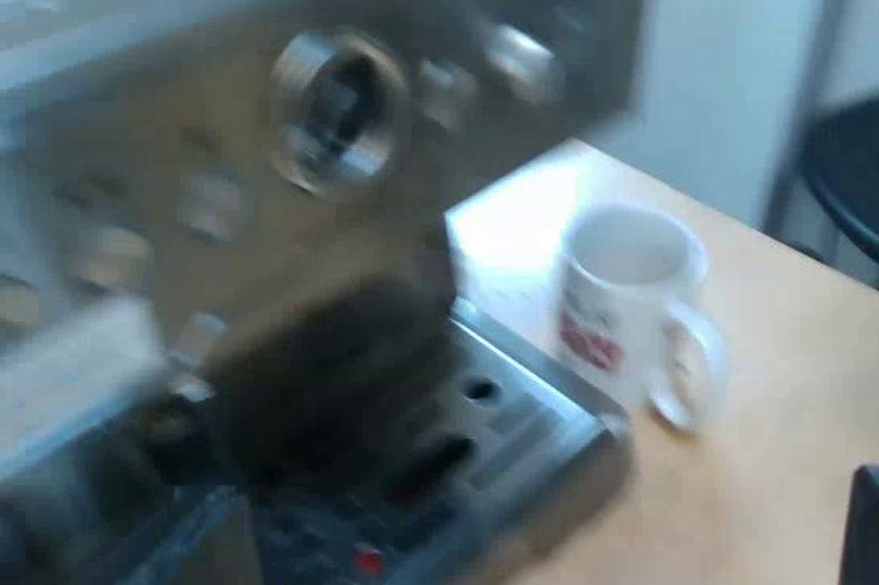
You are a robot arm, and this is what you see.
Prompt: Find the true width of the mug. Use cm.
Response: Approximately 8.6 cm.

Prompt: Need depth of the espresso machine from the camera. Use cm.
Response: Approximately 46.7 cm.

